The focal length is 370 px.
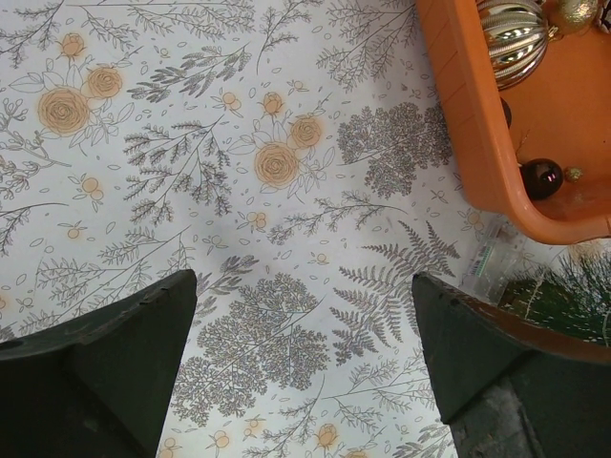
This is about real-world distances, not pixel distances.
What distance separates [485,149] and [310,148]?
0.147 m

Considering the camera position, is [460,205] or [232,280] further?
[460,205]

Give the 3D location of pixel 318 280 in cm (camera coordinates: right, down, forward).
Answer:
(1.0, 4.3, 33.8)

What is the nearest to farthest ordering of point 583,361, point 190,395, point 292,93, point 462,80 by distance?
point 583,361 < point 462,80 < point 190,395 < point 292,93

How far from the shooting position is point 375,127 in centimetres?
35.0

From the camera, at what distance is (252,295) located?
328 millimetres

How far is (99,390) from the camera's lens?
80mm

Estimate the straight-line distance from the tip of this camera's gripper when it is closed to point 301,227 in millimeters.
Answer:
189

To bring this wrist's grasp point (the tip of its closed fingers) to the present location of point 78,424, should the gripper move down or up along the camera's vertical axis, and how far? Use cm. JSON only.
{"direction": "down", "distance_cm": 1.9}

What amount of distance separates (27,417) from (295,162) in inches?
11.57

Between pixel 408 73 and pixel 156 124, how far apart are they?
23.8cm

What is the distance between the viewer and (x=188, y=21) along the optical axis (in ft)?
1.069

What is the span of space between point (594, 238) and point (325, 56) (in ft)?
0.867

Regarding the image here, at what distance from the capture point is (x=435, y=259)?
356 mm

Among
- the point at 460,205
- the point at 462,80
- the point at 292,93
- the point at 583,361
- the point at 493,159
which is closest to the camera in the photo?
the point at 583,361

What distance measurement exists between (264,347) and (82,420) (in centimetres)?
26.2

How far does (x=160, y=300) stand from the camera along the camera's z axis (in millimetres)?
113

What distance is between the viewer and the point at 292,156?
337mm

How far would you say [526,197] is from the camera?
25.3 centimetres

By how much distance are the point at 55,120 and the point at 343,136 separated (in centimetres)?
24.6

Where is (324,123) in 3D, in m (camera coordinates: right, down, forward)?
(0.016, -0.100, 0.342)

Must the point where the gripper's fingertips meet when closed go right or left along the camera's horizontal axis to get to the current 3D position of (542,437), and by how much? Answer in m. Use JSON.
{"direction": "right", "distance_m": 0.046}

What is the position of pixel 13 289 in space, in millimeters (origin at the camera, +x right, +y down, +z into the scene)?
(-238, 46, 299)

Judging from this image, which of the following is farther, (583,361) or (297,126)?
(297,126)

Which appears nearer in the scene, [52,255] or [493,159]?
[493,159]

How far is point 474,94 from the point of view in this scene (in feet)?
0.833

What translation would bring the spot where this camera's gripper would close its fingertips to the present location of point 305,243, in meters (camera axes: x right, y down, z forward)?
(0.000, -0.009, 0.188)
